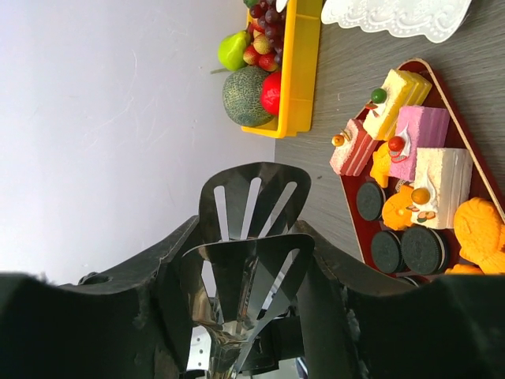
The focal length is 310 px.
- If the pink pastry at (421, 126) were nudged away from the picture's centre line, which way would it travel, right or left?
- right
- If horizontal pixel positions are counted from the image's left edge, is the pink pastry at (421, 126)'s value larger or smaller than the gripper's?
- larger
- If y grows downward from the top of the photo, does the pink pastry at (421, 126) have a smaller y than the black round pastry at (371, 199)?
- yes
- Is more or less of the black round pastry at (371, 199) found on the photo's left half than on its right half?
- less
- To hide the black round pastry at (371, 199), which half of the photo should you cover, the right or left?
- right
